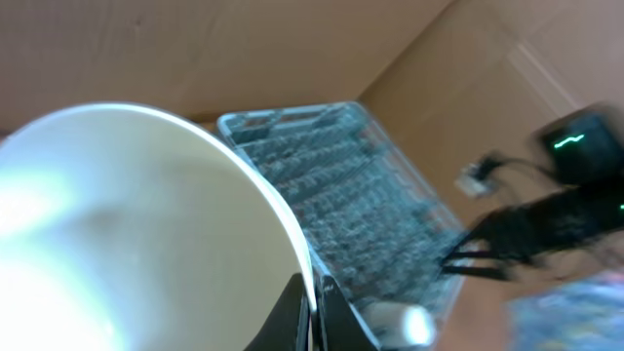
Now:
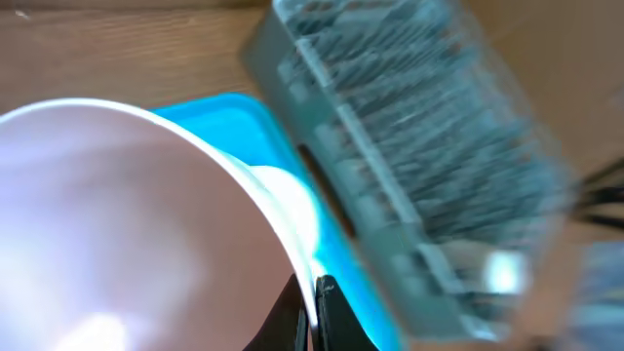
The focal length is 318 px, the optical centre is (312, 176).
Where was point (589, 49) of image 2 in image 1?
[466, 146]
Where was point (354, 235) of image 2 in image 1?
hidden
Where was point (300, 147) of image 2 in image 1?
hidden
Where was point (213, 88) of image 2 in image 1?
hidden
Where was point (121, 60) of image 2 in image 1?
hidden
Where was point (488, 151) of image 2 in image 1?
[403, 226]
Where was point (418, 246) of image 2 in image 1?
hidden
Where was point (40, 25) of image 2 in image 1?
hidden
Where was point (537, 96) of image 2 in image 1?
[439, 181]
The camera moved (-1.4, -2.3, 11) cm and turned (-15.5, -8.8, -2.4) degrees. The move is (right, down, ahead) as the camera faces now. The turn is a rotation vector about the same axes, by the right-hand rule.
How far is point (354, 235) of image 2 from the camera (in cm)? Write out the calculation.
In image 1: hidden, so can't triangulate
Depth ≈ 41.9 cm
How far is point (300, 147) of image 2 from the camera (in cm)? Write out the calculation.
In image 1: hidden, so can't triangulate
Depth ≈ 42.4 cm
